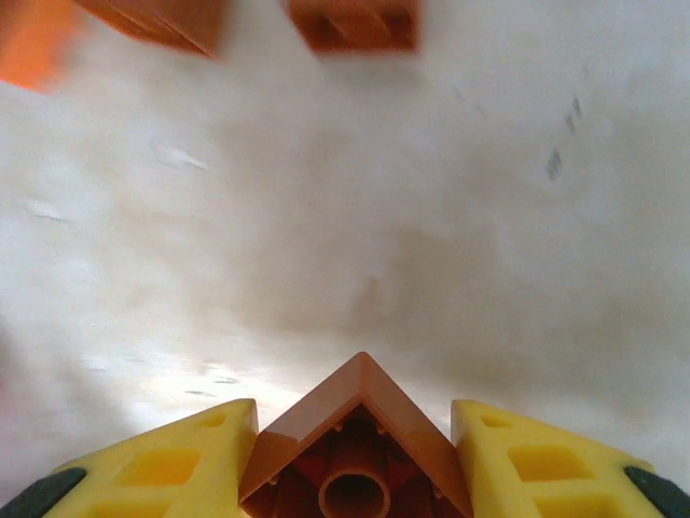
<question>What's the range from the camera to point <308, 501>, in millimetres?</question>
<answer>83 mm from the camera.</answer>
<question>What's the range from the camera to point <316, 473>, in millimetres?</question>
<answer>85 mm from the camera.</answer>
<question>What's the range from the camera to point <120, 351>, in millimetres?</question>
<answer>146 mm from the camera.</answer>
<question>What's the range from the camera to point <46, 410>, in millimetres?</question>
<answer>154 mm from the camera.</answer>
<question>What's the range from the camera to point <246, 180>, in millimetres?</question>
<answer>132 mm from the camera.</answer>
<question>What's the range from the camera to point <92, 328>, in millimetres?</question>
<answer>147 mm from the camera.</answer>
